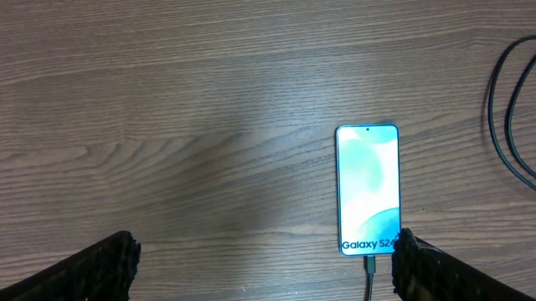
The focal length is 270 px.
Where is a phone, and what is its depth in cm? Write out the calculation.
Position in the image: (367, 188)
Opposite edges: (366, 125), (370, 254)
Apparent size = √((370 - 366)² + (254 - 125)²) = 129 px
Actual size ≈ 15.6 cm
Distance from the camera = focal length · actual size / apparent size = 270 · 15.6 / 129 = 32.7 cm
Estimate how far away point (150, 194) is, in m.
0.326
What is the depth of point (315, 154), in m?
0.332
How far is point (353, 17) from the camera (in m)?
0.330
